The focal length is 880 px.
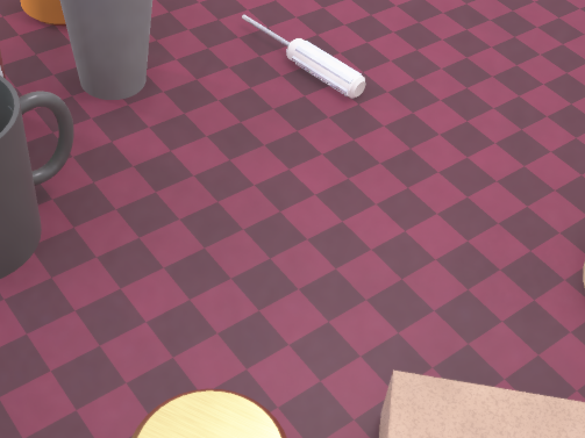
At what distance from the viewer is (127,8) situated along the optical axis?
63.0cm

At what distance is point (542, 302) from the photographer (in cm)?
58.6

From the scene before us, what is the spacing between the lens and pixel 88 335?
1.773ft

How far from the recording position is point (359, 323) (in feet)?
1.846

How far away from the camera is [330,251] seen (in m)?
0.603

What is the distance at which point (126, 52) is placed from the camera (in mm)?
661

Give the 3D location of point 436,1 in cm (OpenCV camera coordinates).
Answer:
(13.9, -20.9, 83.5)

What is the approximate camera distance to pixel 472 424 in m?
0.464

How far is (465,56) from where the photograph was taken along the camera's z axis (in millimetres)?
777

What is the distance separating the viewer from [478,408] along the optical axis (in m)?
0.472
